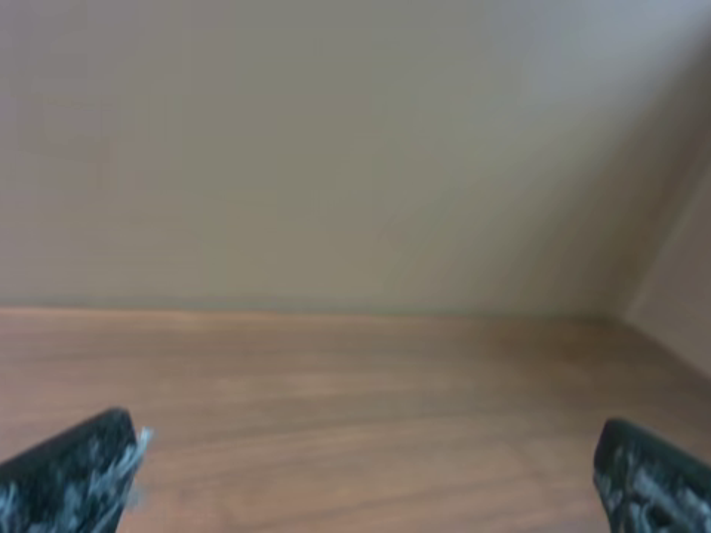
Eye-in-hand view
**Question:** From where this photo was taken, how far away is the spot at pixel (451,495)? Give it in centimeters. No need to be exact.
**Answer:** 47 centimeters

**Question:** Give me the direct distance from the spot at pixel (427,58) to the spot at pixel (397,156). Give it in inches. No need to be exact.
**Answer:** 5 inches

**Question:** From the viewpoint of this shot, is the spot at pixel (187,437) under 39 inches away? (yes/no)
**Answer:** yes

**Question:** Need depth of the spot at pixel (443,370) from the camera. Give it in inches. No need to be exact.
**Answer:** 26 inches

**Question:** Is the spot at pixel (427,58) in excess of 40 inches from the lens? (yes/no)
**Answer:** no

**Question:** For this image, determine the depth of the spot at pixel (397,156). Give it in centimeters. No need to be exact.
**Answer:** 66 centimeters

